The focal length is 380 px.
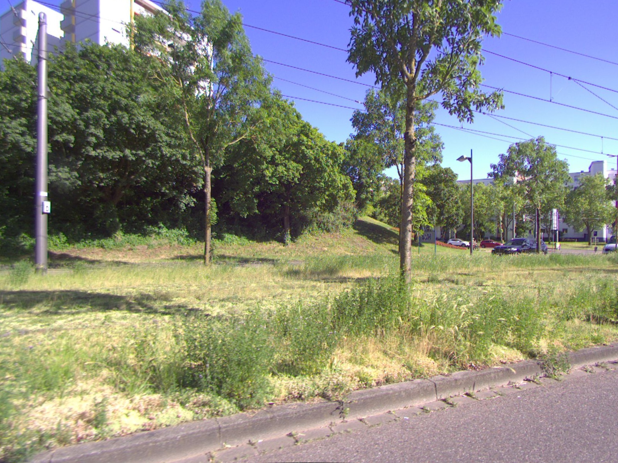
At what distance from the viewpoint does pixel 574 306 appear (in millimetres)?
7053

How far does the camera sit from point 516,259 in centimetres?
1738

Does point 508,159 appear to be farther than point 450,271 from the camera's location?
Yes

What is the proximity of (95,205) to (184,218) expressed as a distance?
6579 mm

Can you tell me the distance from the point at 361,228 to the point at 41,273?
30068 mm

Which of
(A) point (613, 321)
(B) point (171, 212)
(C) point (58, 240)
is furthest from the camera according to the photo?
(B) point (171, 212)

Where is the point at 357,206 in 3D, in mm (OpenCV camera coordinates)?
(5820, -2918, 45899)

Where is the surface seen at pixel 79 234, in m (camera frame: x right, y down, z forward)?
(-14.45, 0.15, 23.99)

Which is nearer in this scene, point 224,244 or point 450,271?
point 450,271

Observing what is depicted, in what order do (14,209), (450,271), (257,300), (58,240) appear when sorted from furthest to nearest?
(14,209), (58,240), (450,271), (257,300)

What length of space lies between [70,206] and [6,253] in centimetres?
561

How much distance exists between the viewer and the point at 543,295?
7337mm

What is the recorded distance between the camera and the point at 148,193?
101 feet

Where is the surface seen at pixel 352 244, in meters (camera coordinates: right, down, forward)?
(3.85, 1.11, 33.32)

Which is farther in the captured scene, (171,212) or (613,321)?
(171,212)

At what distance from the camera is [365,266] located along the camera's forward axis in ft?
46.8

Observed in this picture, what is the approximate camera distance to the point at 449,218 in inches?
1509

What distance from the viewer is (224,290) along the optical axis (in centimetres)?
850

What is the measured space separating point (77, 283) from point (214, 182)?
24.5 metres

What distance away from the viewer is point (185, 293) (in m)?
8.17

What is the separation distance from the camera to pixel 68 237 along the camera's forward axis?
23107 mm

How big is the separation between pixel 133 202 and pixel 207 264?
18.8 meters

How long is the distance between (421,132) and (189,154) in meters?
19.4
